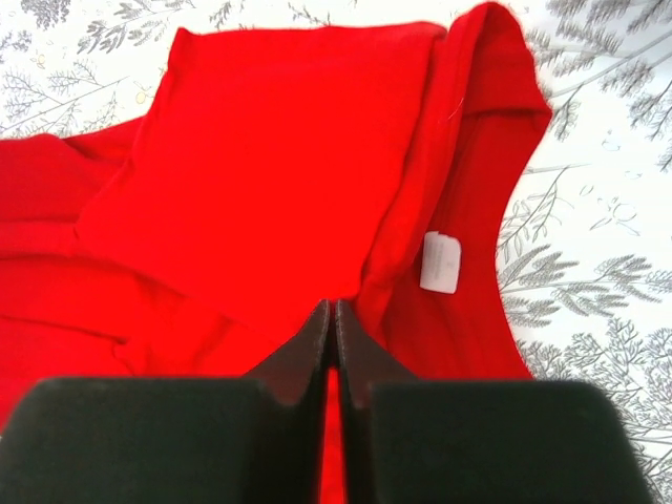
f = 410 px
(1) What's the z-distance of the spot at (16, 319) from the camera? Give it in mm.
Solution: 320 mm
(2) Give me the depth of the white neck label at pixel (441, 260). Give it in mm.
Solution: 192 mm
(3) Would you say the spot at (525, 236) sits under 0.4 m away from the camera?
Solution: yep
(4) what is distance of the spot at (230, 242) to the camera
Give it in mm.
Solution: 228 mm
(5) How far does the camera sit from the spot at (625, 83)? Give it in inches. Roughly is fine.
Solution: 7 in
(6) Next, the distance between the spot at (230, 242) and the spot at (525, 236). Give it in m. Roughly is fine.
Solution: 0.15 m
